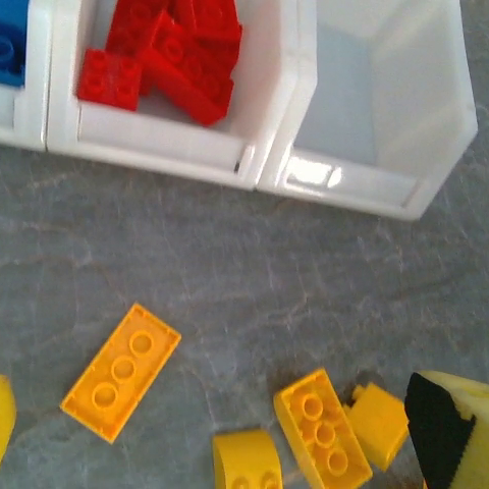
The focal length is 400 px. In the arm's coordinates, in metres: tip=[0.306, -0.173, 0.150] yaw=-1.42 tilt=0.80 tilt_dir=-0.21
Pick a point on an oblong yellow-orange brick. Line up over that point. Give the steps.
Oblong yellow-orange brick: at (121, 373)
Where the gripper would land: (128, 377)
Gap right in the image ≈ -0.003 m
Gap up in the image ≈ 0.001 m
Image right, in the arm's axes = (cos(yaw), sin(yaw)) = (cos(-1.42), sin(-1.42)) = (0.150, -0.989)
Image up, in the arm's axes = (-sin(yaw), cos(yaw)) = (0.989, 0.150)
Move = gap right × image right + gap up × image up = -0.003 × (0.150, -0.989) + 0.001 × (0.989, 0.150) = (0.001, 0.003) m
Target = tip + move = (0.306, -0.173) + (0.001, 0.003) = (0.307, -0.170) m
Length of the move = √(0.001² + 0.003²) = 0.003 m
Lined up before the move (within 0.02 m)? 0.003 < 0.02, so yes
